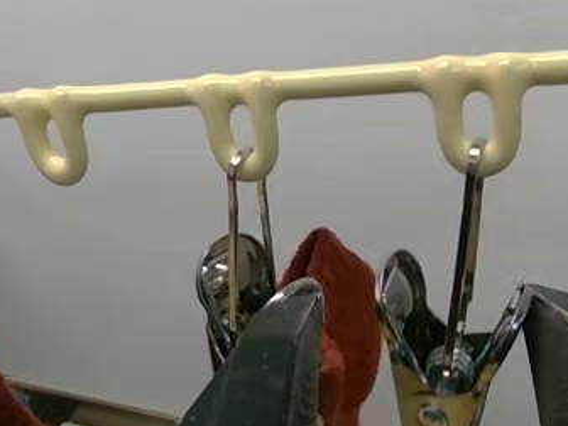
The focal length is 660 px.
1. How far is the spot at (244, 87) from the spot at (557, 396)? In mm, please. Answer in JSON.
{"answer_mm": 99}
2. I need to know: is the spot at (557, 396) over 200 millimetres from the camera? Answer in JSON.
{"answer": false}
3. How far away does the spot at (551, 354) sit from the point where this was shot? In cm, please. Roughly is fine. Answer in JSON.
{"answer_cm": 9}
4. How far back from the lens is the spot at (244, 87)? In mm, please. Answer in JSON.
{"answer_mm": 154}
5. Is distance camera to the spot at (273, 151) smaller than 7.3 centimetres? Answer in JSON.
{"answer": false}
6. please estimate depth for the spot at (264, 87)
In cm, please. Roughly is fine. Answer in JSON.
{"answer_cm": 15}
